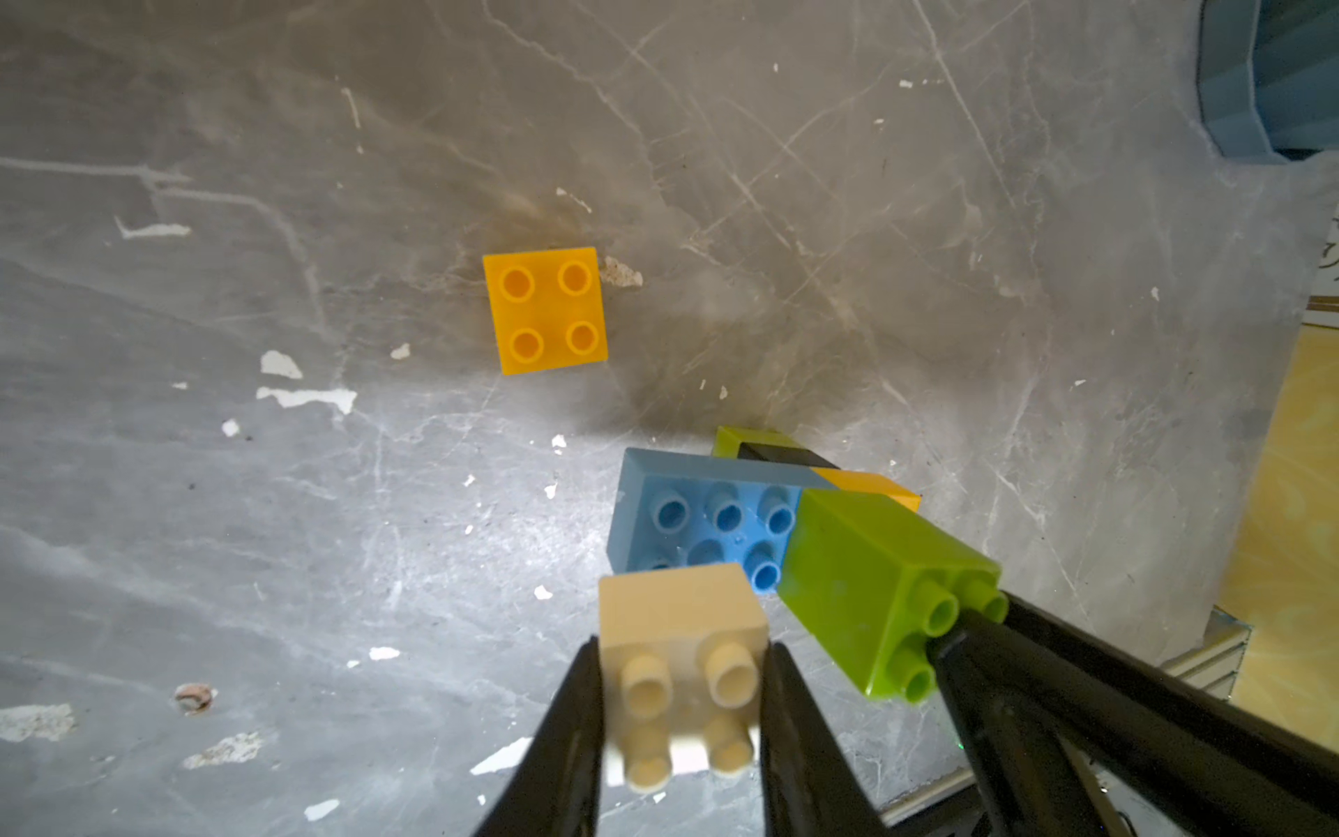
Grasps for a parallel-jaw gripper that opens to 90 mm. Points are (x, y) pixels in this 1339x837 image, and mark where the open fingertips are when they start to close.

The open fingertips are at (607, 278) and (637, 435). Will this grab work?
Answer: No

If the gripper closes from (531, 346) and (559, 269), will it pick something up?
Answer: No

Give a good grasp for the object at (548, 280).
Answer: [[454, 317], [627, 300]]

